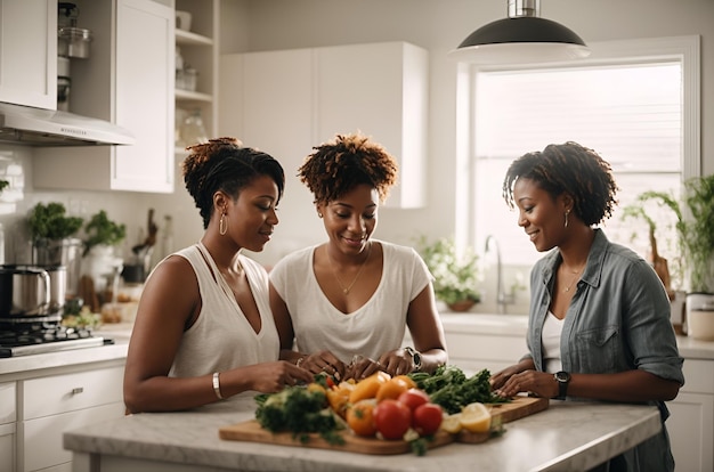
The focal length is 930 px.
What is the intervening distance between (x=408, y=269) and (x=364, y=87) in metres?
2.26

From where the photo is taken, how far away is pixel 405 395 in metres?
1.91

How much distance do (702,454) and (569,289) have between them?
1826 mm

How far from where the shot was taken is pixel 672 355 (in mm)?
2389

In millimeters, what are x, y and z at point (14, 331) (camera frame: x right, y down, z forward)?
(-1339, 372, 3619)

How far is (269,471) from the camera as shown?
1833mm

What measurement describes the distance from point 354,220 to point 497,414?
2.83ft

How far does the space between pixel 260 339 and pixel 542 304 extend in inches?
31.9

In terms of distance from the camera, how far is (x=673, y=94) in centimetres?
476

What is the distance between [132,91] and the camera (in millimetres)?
4336

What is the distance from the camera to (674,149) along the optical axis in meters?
4.78

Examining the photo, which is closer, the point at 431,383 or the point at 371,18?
the point at 431,383

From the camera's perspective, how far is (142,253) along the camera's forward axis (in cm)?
489

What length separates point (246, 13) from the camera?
18.3 ft

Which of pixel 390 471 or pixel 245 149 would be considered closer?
pixel 390 471

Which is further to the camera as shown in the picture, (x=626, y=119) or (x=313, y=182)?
(x=626, y=119)

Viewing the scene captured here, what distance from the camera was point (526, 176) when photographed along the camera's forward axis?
8.52 feet

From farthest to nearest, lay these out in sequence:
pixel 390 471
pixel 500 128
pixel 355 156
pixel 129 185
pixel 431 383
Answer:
1. pixel 500 128
2. pixel 129 185
3. pixel 355 156
4. pixel 431 383
5. pixel 390 471

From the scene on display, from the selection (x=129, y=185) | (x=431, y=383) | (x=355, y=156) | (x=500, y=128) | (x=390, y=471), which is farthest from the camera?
(x=500, y=128)

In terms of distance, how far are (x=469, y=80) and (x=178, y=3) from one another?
1666 mm

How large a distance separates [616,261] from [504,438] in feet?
2.27

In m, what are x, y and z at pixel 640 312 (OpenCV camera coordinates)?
(0.73, 0.20, 2.40)

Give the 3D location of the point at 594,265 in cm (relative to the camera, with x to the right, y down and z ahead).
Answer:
(64, 8, 251)
